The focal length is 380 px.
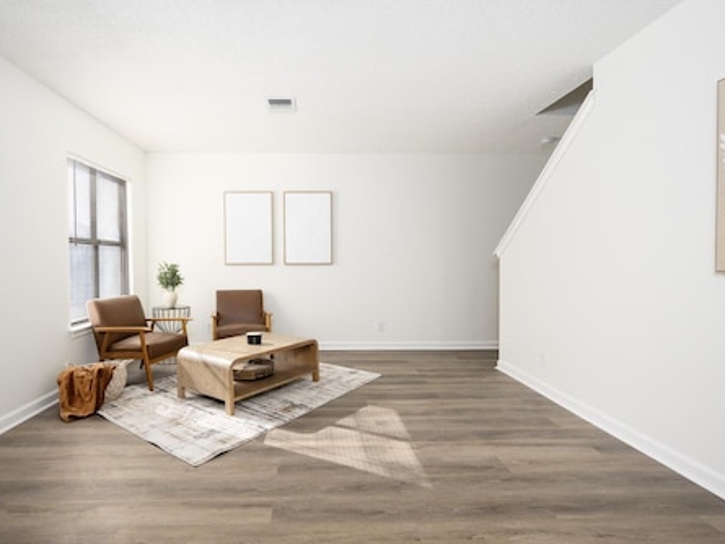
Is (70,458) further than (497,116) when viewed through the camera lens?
No

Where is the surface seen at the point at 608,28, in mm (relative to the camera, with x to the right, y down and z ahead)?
(1518, -1545, 2609)

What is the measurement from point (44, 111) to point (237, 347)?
2530 mm

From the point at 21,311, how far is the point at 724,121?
4.50m

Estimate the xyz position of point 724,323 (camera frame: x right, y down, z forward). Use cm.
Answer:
(179, 26, 218)

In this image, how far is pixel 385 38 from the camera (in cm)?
249

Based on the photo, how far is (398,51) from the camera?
266cm

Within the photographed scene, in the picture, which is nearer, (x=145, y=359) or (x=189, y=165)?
(x=145, y=359)

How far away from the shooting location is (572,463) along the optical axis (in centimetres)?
239

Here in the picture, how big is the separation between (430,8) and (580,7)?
87cm

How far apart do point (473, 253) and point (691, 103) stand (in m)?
3.22

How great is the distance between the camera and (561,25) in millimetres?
2527

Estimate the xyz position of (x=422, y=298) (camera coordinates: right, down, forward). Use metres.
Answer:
(0.76, 0.36, 5.35)

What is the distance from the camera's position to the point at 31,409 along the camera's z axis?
2.62 m

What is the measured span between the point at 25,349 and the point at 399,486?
287cm

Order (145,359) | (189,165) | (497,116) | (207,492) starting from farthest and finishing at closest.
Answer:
(189,165), (497,116), (145,359), (207,492)

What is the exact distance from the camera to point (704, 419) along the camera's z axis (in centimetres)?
226

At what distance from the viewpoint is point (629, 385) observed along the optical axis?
273 cm

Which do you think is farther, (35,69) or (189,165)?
(189,165)

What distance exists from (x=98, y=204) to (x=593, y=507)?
484 cm

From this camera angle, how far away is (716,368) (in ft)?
7.26

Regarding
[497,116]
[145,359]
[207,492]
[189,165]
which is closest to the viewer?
[207,492]

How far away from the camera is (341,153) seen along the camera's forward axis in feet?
16.8
